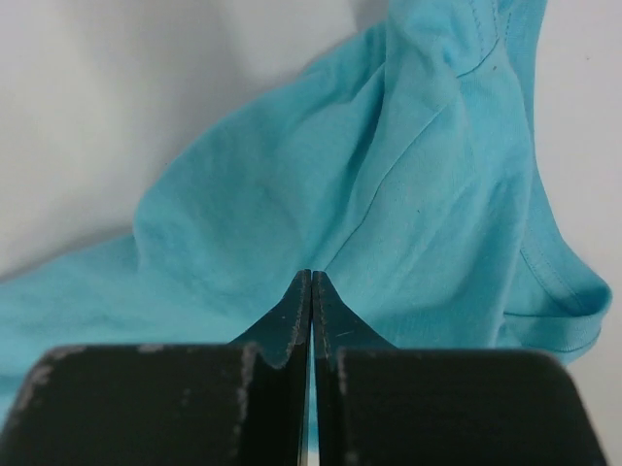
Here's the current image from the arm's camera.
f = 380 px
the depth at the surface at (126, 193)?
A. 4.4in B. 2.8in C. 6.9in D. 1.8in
C.
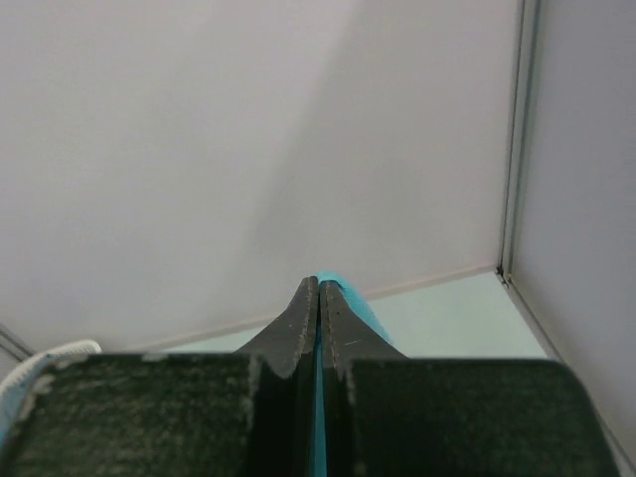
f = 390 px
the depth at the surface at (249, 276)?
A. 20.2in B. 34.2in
B.
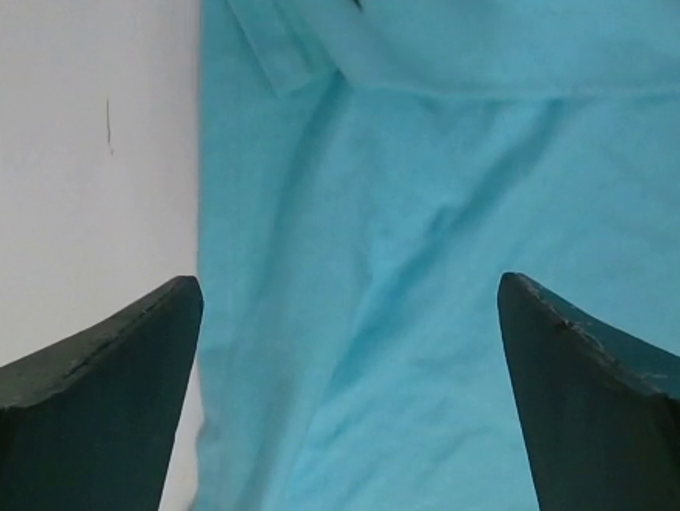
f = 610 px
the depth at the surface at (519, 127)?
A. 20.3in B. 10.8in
B.
